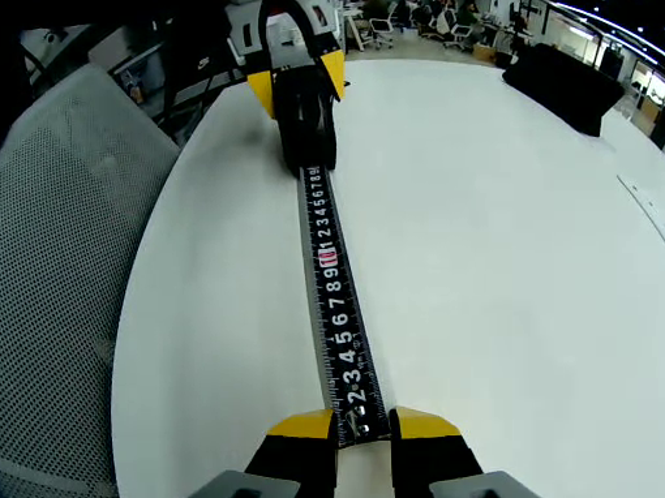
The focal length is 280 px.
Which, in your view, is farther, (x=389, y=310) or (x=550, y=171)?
(x=550, y=171)

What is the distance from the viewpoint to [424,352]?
0.133m

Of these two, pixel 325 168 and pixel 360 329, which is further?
pixel 325 168

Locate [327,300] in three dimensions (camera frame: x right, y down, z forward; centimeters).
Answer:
(-0.3, 2.7, 14.6)

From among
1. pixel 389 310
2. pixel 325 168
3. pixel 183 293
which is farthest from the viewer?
pixel 325 168

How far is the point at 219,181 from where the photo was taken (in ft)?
0.825

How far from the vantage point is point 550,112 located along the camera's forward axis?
0.338 m

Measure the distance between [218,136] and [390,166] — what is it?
234 mm

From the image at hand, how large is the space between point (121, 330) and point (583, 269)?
0.363 meters

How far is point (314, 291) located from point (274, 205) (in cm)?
9.4

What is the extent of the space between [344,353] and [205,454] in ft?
0.325

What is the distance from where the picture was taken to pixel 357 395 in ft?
0.361

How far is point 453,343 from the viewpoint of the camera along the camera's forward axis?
13.4 cm

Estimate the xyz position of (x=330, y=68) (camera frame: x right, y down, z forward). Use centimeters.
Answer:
(-0.5, -16.3, 21.0)

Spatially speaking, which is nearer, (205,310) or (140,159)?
(205,310)

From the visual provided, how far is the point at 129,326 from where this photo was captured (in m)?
0.163

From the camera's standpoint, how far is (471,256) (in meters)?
0.168

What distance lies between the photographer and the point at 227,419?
12.1 cm

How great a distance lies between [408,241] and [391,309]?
52mm

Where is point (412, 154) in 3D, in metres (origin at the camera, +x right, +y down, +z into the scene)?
(0.074, -0.091, 0.244)

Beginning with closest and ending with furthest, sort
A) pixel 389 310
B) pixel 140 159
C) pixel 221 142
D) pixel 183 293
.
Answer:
pixel 389 310, pixel 183 293, pixel 140 159, pixel 221 142

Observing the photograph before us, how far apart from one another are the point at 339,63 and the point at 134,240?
26.3 centimetres

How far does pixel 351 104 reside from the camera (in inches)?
13.00
